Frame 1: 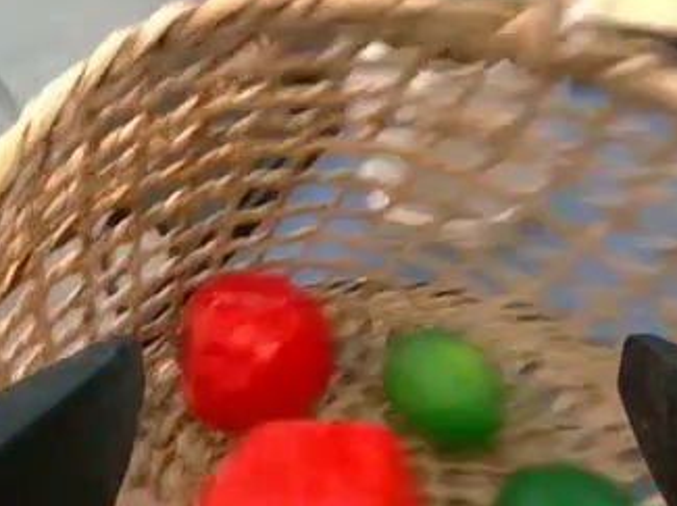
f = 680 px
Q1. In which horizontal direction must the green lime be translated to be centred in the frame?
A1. Left.

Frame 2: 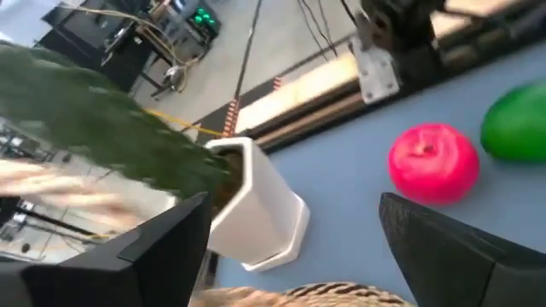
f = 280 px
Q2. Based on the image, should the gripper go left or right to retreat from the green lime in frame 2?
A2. Left.

